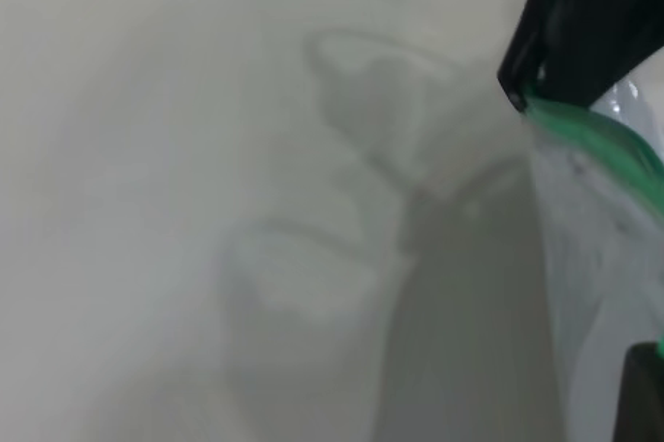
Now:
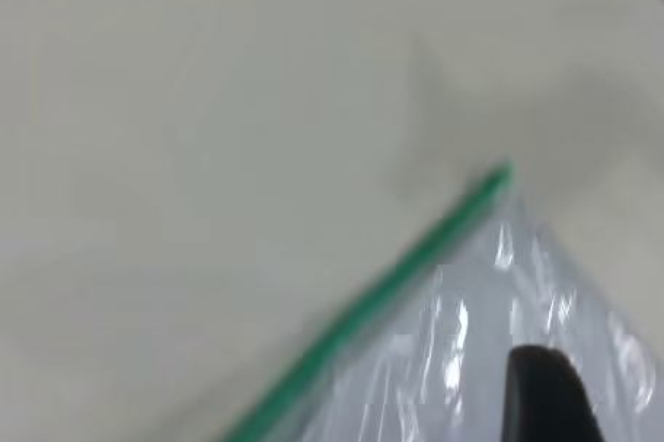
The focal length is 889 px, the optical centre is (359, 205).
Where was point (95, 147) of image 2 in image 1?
[7, 141]
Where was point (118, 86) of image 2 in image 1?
[16, 65]
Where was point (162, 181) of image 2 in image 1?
[107, 154]
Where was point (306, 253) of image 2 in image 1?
[317, 181]
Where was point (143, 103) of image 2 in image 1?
[53, 75]
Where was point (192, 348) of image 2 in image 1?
[213, 335]
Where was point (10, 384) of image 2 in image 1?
out of view
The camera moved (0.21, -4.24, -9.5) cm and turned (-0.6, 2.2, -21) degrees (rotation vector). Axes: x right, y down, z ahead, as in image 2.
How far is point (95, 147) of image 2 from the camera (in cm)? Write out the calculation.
In image 1: (7, 141)
Lens distortion: small
Without the rotation = (7, 141) rotated by (0.6, -2.2, 21) degrees = (16, 1)
Disparity in y = 1 - 147 = -146 px
Pixels from centre = 1 - 205 = -204 px
Depth = (focal length * move down - pixels from centre * move ahead) / disparity = (889 * (-4.24) - (-204) * (-9.5)) / (-146) = (-3769.36 - 1938) / (-146) = -5707.36 / (-146) = 39.1 cm
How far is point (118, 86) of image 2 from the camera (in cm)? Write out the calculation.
In image 1: (16, 65)
Lens distortion: small
Without the rotation = (16, 65) rotated by (0.6, -2.2, 21) degrees = (52, -68)
Disparity in y = -68 - 86 = -154 px
Pixels from centre = -68 - 205 = -273 px
Depth = (focal length * move down - pixels from centre * move ahead) / disparity = (889 * (-4.24) - (-273) * (-9.5)) / (-154) = (-3769.36 - 2593.5) / (-154) = -6362.86 / (-154) = 41.3 cm
